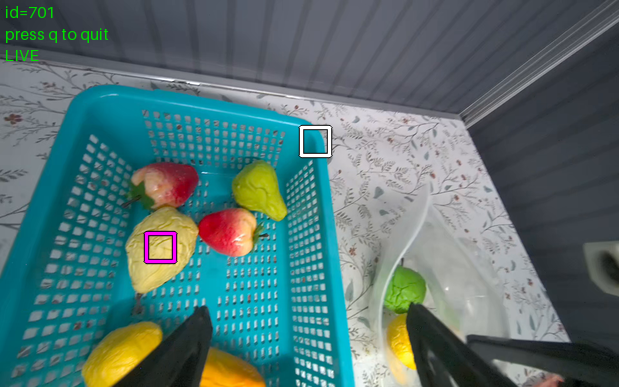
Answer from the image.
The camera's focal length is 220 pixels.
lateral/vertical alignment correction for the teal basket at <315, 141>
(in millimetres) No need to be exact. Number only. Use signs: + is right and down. (+11, -16)
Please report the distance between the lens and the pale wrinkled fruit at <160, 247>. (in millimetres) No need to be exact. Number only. 224
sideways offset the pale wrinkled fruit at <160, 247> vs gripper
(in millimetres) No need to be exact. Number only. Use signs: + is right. -152
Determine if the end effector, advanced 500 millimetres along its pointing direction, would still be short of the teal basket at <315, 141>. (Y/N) N.
